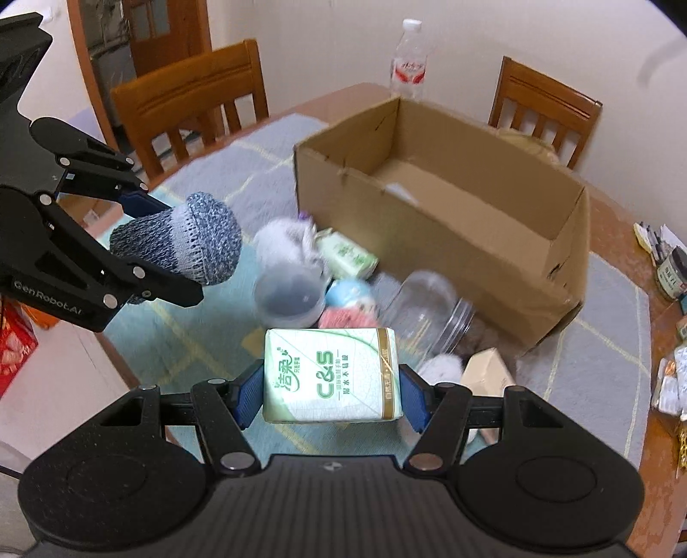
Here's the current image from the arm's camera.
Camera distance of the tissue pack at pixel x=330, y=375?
128 mm
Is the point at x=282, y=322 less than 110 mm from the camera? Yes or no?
no
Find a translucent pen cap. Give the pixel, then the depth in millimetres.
translucent pen cap not visible
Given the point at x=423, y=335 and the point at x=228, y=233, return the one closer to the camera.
the point at x=228, y=233
